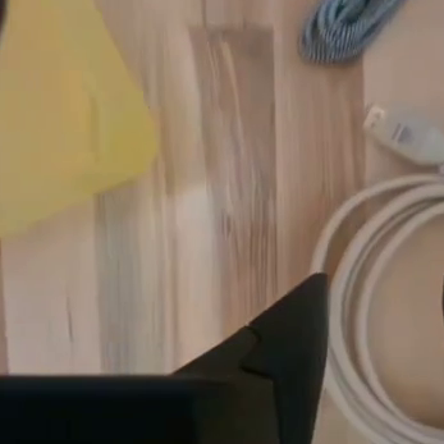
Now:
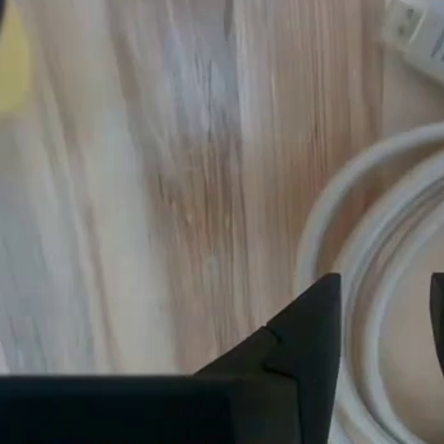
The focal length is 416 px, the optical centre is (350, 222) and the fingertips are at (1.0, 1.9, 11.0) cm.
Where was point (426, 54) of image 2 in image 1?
[389, 138]
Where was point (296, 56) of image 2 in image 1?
[311, 139]
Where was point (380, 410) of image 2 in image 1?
[378, 393]
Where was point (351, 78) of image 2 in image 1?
[345, 152]
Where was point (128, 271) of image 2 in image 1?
[195, 283]
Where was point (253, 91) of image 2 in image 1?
[285, 162]
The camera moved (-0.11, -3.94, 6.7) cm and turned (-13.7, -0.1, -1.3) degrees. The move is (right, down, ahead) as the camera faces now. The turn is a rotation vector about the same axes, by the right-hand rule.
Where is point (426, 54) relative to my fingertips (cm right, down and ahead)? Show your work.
In image 1: (389, 138)
Lens distortion: small
Without the rotation = (389, 138) rotated by (13.7, 0.1, 1.3) degrees = (396, 28)
Parallax in x = 396 - 426 = -30 px
Pixels from centre = 396 - 350 = 46 px
Depth = (focal length × move right - pixels from centre × move ahead) / parallax = (416 × (-0.11) - 46 × 6.7) / (-30) = (-45.76 - 308.2) / (-30) = -353.96 / (-30) = 11.8 cm
Right of the camera = (x - centre x) × depth / focal length = (426 - 350) × 11.8 / 416 = 2.2 cm
Down from the camera = (y - centre y) × depth / focal length = (54 - 222) × 11.8 / 416 = -4.8 cm
From the fingertips = (right, down, depth) - fingertips = (2.2, -4.8, 11.8) - (1.0, 1.9, 11.0) = (1.2, -6.7, 0.8) cm
Between the fingers? no
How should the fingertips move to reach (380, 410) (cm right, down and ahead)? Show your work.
In image 1: (378, 393)
Lens distortion: small
Without the rotation = (378, 393) rotated by (13.7, 0.1, 1.3) degrees = (374, 286)
Parallax in y = 286 - 410 = -124 px
Pixels from centre = 286 - 222 = 64 px
Depth = (focal length × move down - pixels from centre × move ahead) / parallax = (416 × (-3.94) - 64 × 6.7) / (-124) = (-1639.04 - 428.8) / (-124) = -2067.84 / (-124) = 16.7 cm
Right of the camera = (x - centre x) × depth / focal length = (380 - 350) × 16.7 / 416 = 1.2 cm
Down from the camera = (y - centre y) × depth / focal length = (410 - 222) × 16.7 / 416 = 7.5 cm
From the fingertips = (right, down, depth) - fingertips = (1.2, 7.5, 16.7) - (1.0, 1.9, 11.0) = (0.2, 5.6, 5.7) cm
Between the fingers? no
